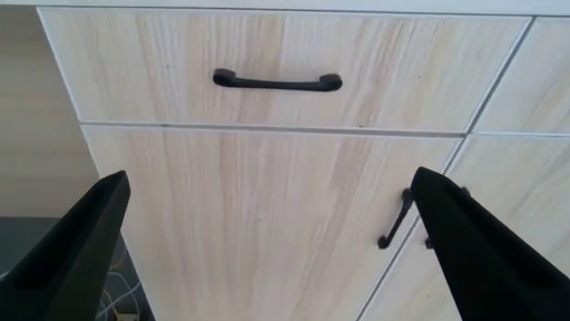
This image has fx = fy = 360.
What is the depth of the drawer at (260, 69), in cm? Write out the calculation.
Actual size ≈ 45.7 cm
Edge pixels: (59, 64), (493, 75)
Size in pixels = √((493 − 59)² + (75 − 64)²) = 434 px
Depth = focal length × actual size / size in pixels = 360 × 45.7 / 434 = 37.9 cm
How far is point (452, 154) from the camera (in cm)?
47.7
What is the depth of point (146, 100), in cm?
40.0
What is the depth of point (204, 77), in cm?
38.0
